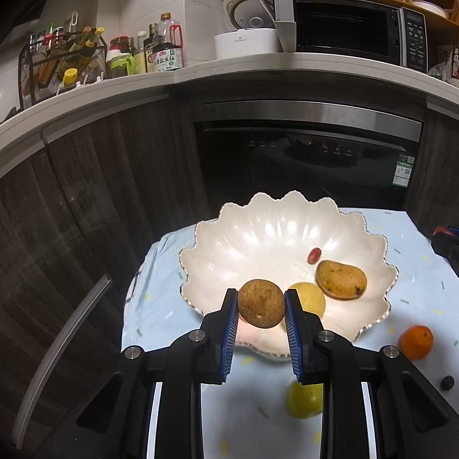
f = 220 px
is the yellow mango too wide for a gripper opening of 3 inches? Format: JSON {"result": false}
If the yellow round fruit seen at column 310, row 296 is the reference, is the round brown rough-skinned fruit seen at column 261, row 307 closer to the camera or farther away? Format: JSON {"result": "closer"}
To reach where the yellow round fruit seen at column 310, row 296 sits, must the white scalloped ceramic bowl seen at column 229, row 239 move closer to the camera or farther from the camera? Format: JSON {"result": "closer"}
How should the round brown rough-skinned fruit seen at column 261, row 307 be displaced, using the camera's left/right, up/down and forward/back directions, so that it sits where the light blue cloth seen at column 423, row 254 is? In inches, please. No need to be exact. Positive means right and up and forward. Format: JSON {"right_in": 12, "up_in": 0, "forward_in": 9}
